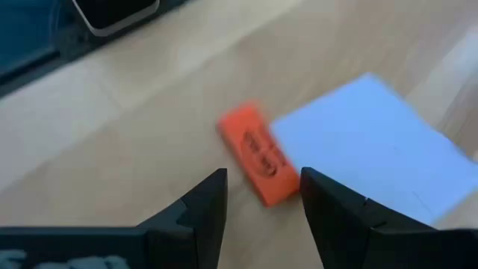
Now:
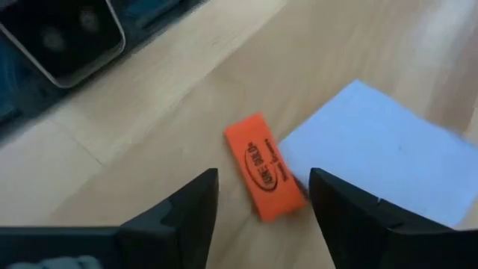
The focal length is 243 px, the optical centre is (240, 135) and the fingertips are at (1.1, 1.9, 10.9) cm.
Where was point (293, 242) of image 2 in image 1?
[291, 224]
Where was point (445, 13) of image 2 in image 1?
out of view
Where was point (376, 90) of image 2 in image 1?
[385, 88]
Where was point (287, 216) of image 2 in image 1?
[286, 200]
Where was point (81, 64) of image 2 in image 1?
[117, 17]
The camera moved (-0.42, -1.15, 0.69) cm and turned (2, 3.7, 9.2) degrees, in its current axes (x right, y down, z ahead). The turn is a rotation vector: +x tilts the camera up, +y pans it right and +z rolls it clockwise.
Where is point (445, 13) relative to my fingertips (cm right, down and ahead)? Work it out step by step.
Match in image 1: out of view, so can't triangulate
Estimated depth ≈ 18.8 cm
Right of the camera ≈ 16.1 cm
Down from the camera ≈ -9.5 cm
Offset = (right, down, depth) - fingertips = (16.1, -9.5, 18.8) - (1.1, 1.9, 10.9) = (15.0, -11.4, 7.9) cm
Would closing now pinch that exact spot? no
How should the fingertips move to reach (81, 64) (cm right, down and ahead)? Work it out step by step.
Match in image 1: (117, 17)
Lens distortion: small
Corrected for the turn = (117, 17) rotated by (-2, -3.7, -9.2) degrees = (81, 46)
Shift in y = 46 - 64 = -18 px
Pixels from centre = 46 - 135 = -89 px
Depth = (focal length * move down - pixels from centre * move ahead) / shift = (243 * (-1.15) - (-89) * 0.69) / (-18) = (-279.45 - (-61.41)) / (-18) = -218.04 / (-18) = 12.1 cm
Right of the camera = (x - centre x) * depth / focal length = (81 - 240) * 12.1 / 243 = -7.9 cm
Down from the camera = (y - centre y) * depth / focal length = (64 - 135) * 12.1 / 243 = -3.5 cm
Offset = (right, down, depth) - fingertips = (-7.9, -3.5, 12.1) - (1.1, 1.9, 10.9) = (-9.0, -5.4, 1.2) cm
Would closing now pinch that exact spot? no
